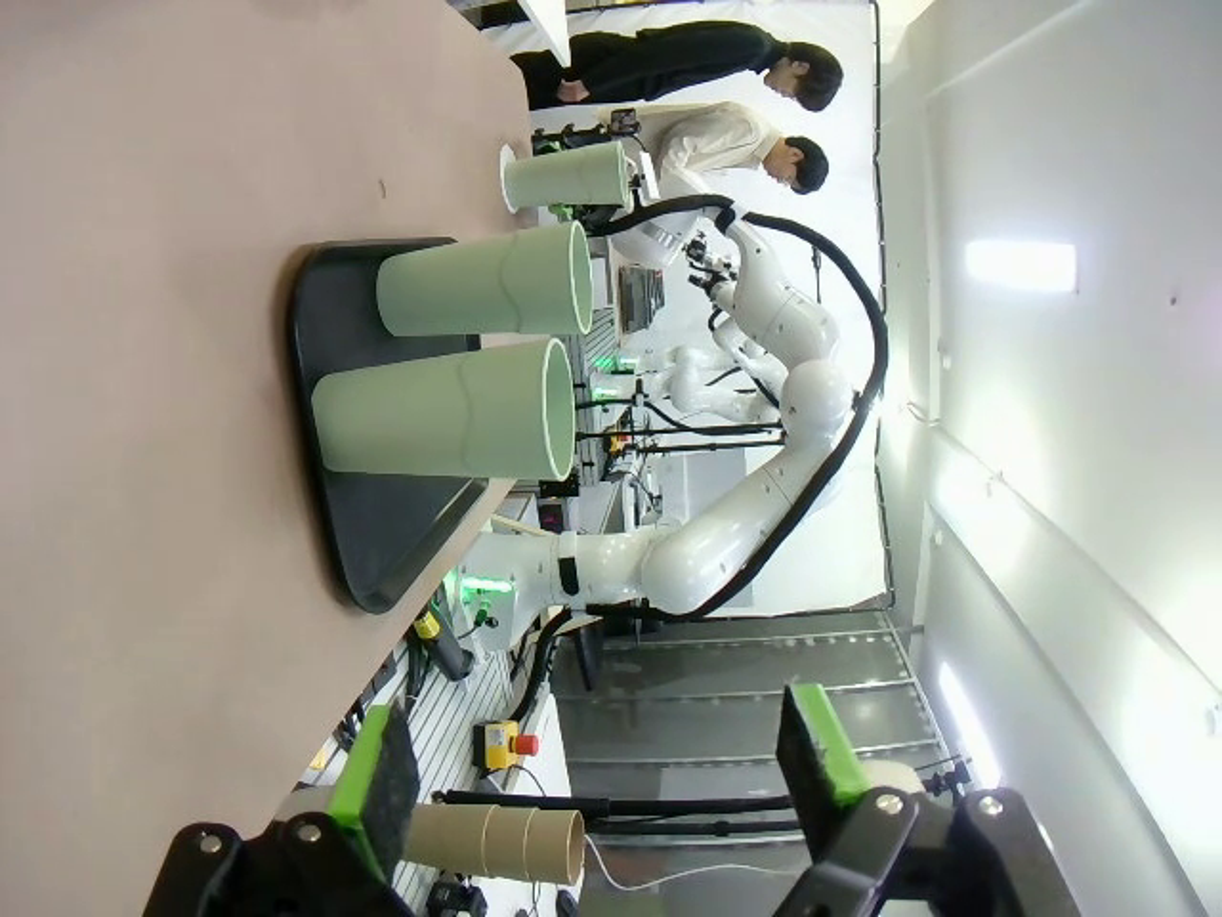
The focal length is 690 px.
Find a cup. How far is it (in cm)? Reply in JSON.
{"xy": [489, 411], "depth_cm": 37.8}
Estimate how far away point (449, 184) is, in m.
0.662
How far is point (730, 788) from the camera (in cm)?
355.8
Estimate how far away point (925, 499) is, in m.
4.266
